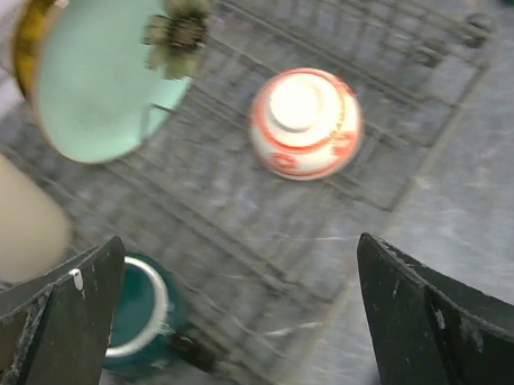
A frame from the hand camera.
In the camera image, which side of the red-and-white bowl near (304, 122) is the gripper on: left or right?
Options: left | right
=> left
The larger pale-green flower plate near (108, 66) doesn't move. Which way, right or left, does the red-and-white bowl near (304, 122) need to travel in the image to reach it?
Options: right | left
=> left
